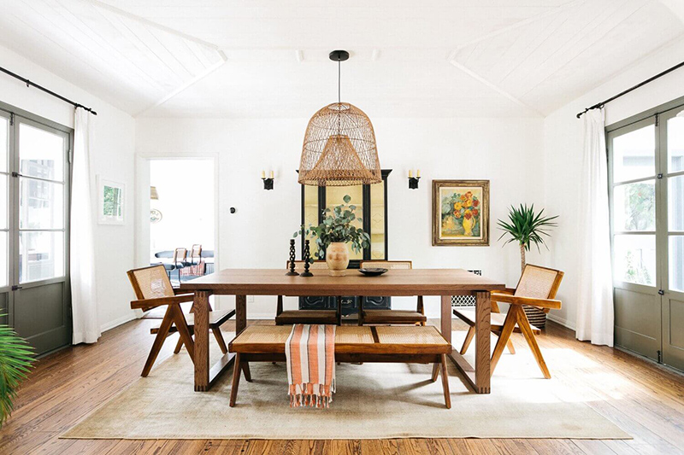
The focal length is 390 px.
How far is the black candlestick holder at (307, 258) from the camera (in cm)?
319.3
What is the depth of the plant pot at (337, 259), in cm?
310.0
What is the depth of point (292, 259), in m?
3.314
